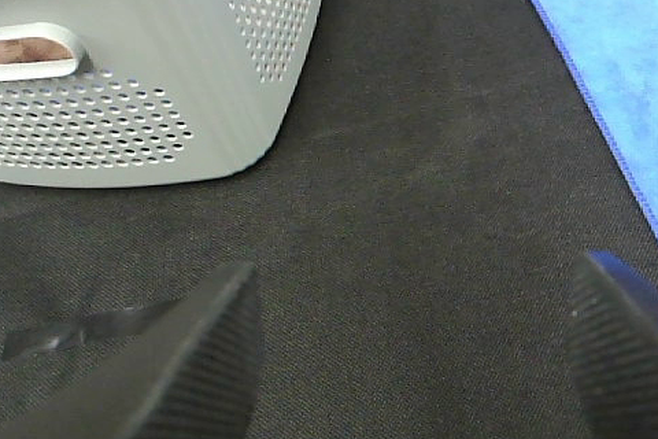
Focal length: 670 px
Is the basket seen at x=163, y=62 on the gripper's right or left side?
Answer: left
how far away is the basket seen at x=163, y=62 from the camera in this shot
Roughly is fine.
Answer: 354mm
